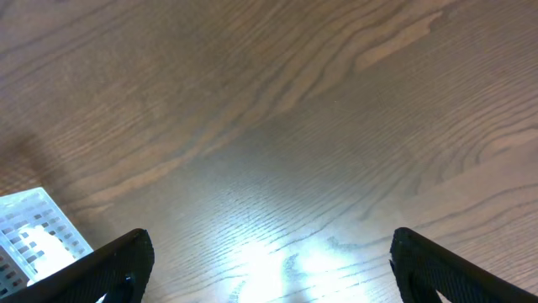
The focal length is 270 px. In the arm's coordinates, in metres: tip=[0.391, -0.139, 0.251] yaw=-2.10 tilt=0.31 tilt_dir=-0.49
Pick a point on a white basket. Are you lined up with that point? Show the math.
White basket: pixel (36, 225)
Where the gripper would land: (270, 152)
Gap right in the image ~ -0.285 m
Gap up in the image ~ -0.088 m
Image right, in the arm's axes = (cos(yaw), sin(yaw)) = (cos(-2.10), sin(-2.10)) = (-0.505, -0.863)
Image up, in the arm's axes = (-sin(yaw), cos(yaw)) = (0.863, -0.505)
Move = gap right * image right + gap up * image up = -0.285 * (-0.505, -0.863) + (-0.088) * (0.863, -0.505) = (0.068, 0.290) m
Target = tip + move = (0.391, -0.139) + (0.068, 0.290) = (0.459, 0.151) m
Length of the move = sqrt(0.068**2 + 0.290**2) = 0.298 m
Lined up (within 0.02 m)? 0.298 >= 0.02, so no
